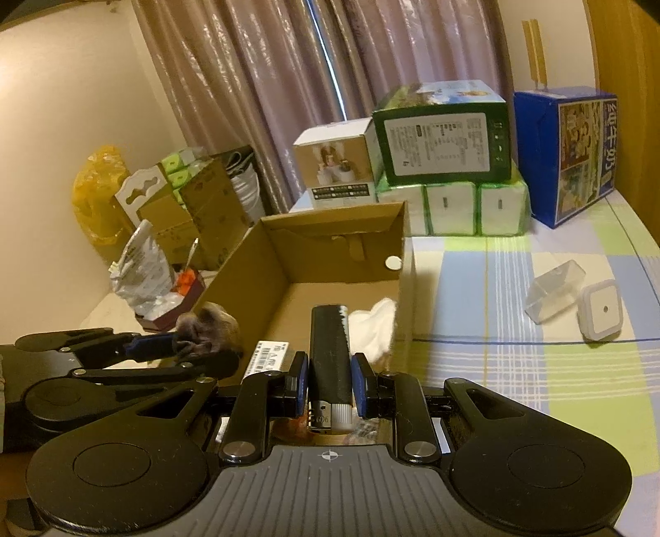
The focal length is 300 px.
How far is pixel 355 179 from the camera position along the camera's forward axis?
20.53 inches

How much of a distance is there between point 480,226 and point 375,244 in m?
0.198

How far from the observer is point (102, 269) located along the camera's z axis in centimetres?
134.4

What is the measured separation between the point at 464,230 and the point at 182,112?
1.816 metres

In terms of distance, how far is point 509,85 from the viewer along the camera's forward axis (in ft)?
3.277

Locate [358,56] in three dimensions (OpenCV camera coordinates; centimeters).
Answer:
(13.3, -103.5, 111.0)

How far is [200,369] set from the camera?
0.175 meters

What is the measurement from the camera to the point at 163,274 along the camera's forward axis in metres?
1.074

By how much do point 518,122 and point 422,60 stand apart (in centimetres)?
97.2

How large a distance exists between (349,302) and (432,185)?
0.733 feet

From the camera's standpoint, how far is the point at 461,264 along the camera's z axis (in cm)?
44.1

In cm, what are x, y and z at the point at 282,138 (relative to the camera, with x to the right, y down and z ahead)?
(-24.6, -79.3, 151.4)

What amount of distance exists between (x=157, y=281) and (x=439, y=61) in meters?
1.499

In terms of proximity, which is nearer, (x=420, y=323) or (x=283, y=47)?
(x=420, y=323)

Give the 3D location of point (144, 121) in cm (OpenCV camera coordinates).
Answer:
(-112.0, -100.0, 143.5)

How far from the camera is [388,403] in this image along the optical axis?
0.307ft

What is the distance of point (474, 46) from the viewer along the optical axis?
94.0cm

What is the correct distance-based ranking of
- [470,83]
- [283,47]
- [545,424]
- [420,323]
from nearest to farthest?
[545,424], [420,323], [470,83], [283,47]

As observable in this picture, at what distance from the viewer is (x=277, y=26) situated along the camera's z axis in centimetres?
108.2

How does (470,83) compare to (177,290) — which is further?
(177,290)

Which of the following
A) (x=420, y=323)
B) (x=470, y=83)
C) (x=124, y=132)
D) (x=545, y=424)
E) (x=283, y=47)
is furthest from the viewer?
(x=124, y=132)

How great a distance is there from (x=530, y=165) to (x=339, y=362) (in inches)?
19.56

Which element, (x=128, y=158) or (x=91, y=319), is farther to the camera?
(x=128, y=158)
